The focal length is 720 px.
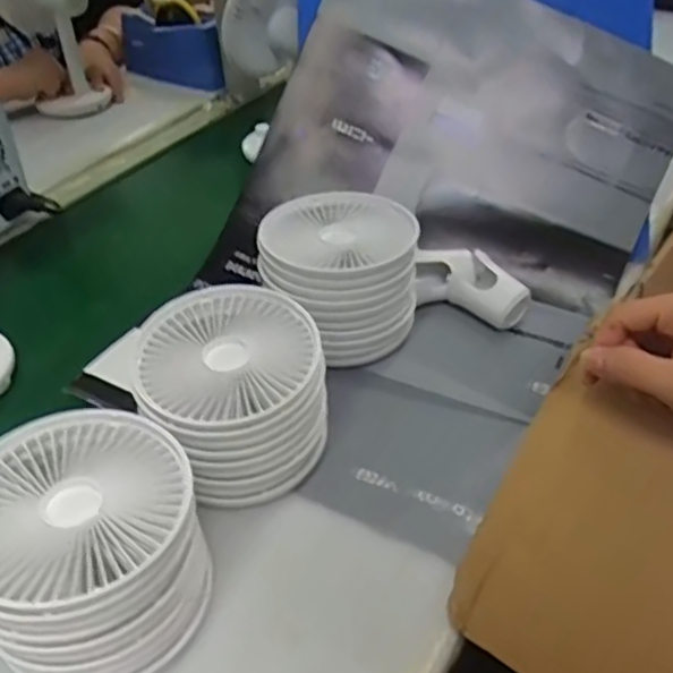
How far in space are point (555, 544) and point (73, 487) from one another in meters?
0.284

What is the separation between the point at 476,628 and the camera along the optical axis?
44.2cm

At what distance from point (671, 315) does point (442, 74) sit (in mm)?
438

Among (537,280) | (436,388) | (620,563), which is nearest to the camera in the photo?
(620,563)

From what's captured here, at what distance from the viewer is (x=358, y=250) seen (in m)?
0.619

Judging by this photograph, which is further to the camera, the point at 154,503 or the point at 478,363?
the point at 478,363

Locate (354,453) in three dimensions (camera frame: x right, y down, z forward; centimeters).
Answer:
(1.4, 9.1, 56.0)

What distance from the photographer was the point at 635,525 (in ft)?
1.285

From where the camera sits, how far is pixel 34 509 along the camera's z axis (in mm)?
406

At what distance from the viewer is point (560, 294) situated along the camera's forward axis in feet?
2.369

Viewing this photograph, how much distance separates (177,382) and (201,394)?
0.88 inches

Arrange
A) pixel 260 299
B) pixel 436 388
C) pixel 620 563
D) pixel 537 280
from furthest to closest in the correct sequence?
1. pixel 537 280
2. pixel 436 388
3. pixel 260 299
4. pixel 620 563

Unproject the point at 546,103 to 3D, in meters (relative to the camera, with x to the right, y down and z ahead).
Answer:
(0.213, -0.236, 0.730)

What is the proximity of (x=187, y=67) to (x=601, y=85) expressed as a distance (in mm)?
693

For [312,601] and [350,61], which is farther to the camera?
[350,61]

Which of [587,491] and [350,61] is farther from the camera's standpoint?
[350,61]

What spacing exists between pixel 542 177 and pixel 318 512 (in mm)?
423

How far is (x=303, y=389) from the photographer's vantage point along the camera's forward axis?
1.620 ft

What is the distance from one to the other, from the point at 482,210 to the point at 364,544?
37.4cm

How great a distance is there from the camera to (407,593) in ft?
1.526

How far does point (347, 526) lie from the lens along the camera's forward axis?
1.662ft

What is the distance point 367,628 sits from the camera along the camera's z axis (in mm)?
449

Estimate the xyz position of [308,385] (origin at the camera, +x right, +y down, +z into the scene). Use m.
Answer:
(-0.019, 0.034, 0.497)
